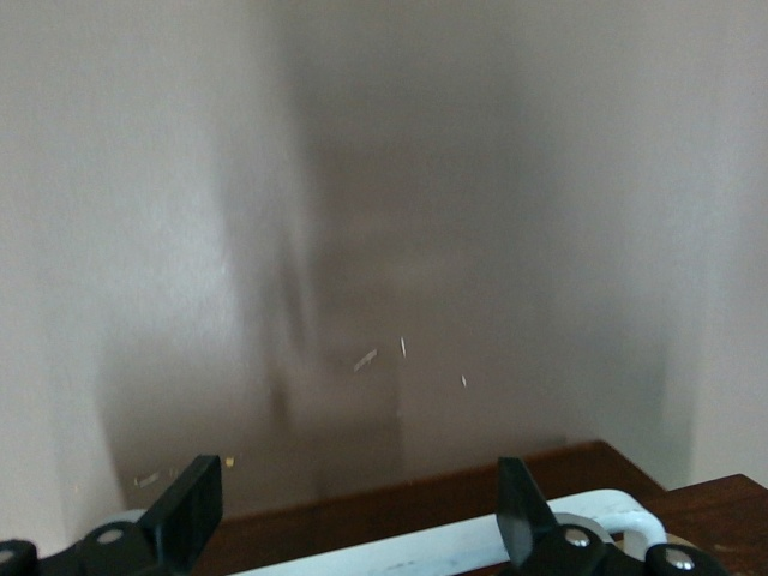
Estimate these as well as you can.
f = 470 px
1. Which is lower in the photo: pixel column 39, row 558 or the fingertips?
Pixel column 39, row 558 is lower in the photo.
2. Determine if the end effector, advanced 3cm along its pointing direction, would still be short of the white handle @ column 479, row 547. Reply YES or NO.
NO.
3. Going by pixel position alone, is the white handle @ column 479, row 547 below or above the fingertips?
The white handle @ column 479, row 547 appears below the fingertips in the picture.
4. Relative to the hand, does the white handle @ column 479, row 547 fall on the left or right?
Confirmed: right.
